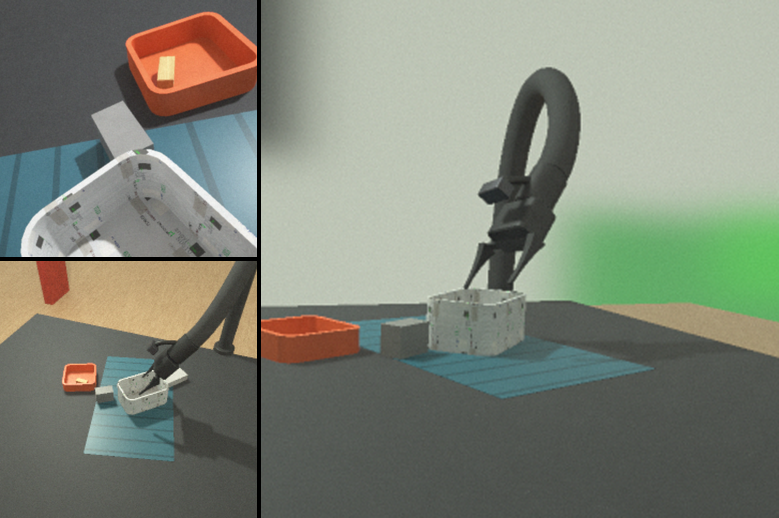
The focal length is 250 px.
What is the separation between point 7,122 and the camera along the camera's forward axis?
1.064 ft

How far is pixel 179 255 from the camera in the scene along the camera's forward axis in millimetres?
198

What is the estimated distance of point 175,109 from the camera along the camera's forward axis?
290 millimetres

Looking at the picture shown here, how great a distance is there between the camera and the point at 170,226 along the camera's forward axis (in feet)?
0.698

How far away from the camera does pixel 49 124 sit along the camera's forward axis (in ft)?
1.020

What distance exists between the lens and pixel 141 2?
0.475 metres
